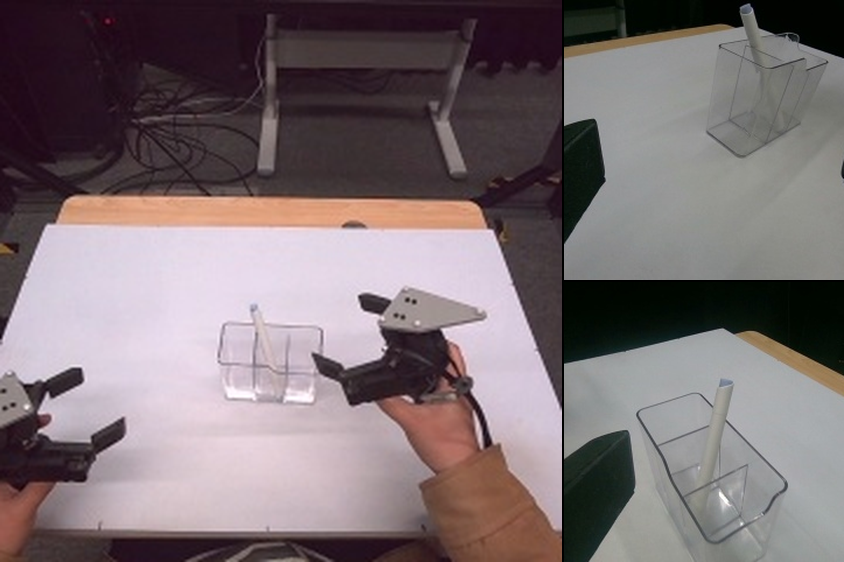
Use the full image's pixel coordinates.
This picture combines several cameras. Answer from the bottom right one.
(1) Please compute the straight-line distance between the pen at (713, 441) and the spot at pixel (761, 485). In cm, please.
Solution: about 5.3 centimetres
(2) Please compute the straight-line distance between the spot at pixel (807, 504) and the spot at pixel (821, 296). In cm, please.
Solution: about 149.1 centimetres
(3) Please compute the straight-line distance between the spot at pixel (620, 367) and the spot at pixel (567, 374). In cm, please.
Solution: about 8.9 centimetres
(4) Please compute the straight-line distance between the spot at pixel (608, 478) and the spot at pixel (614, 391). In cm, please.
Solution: about 38.5 centimetres
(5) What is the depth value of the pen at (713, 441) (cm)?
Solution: about 21.0 centimetres
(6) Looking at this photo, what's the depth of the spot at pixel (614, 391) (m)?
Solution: about 0.434 metres
